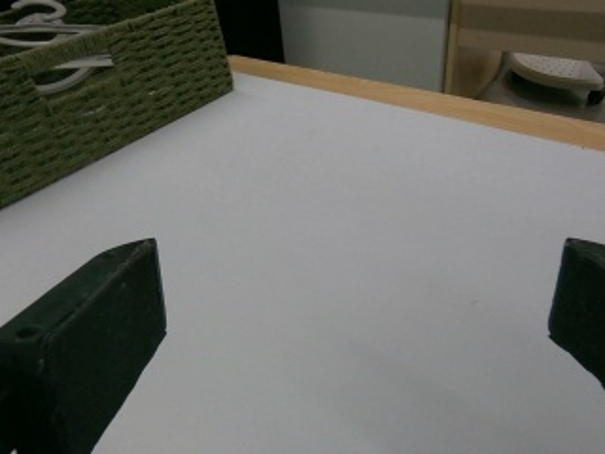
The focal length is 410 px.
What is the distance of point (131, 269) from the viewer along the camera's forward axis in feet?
0.27

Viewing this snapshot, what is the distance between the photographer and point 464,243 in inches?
11.72

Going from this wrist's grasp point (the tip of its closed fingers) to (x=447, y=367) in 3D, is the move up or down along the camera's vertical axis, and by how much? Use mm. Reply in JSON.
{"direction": "down", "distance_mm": 73}

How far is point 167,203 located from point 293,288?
167 millimetres

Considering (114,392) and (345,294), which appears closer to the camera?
(114,392)

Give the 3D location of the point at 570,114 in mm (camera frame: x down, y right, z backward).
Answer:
(-432, 1028, -1527)

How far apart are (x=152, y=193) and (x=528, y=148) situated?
359 millimetres

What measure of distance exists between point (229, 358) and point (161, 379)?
0.135 feet

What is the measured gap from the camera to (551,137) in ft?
1.32

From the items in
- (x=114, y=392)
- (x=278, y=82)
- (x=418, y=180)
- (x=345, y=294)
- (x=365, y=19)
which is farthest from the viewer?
(x=365, y=19)

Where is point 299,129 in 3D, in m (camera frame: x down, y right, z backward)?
(-0.109, -0.003, -0.459)

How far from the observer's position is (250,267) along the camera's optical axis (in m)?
0.31

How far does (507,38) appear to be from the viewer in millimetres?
1282

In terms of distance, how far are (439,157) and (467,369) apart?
0.715 ft

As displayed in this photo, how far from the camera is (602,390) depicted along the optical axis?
20.5 centimetres

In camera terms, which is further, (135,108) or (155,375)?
(135,108)

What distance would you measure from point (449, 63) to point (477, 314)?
4.571ft

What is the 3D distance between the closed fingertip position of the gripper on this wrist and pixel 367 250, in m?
0.20

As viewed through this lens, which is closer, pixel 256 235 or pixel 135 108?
pixel 256 235

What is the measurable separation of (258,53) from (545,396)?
1.59 meters

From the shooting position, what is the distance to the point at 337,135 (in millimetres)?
439

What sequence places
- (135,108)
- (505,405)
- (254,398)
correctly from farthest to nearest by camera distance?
(135,108)
(254,398)
(505,405)

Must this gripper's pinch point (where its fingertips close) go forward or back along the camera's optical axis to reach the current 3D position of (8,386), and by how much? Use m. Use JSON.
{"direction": "back", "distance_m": 0.052}

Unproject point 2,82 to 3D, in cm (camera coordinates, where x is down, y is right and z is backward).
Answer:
(-13.0, -26.9, -37.7)

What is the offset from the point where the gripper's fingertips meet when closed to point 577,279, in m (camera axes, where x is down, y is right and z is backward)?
(0.004, 0.043, 0.031)

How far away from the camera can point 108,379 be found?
0.07 meters

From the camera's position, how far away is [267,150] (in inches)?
17.00
